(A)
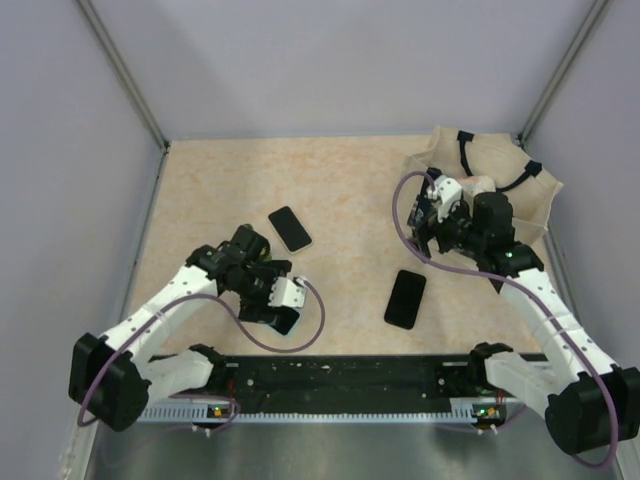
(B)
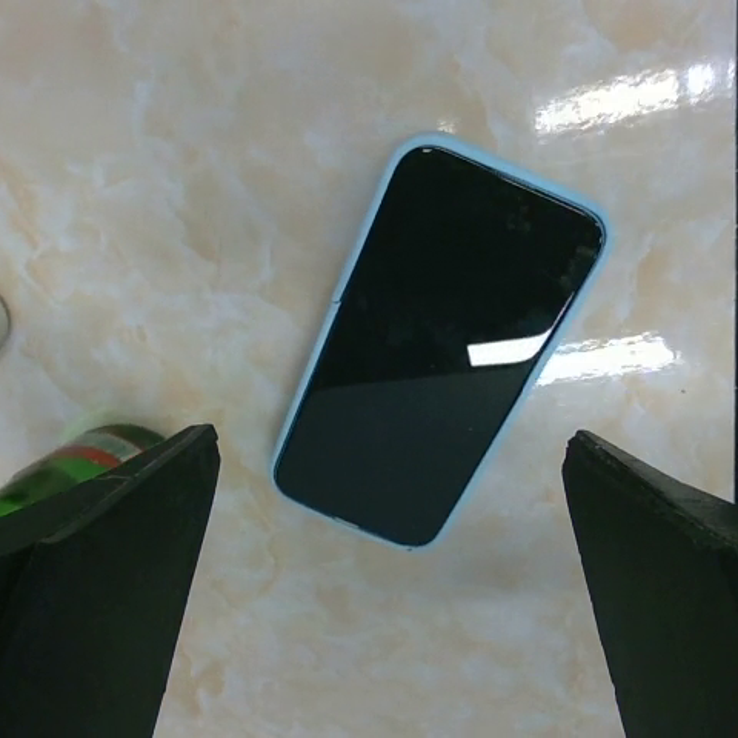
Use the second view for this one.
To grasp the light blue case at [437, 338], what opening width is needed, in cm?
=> Roughly 7.3 centimetres
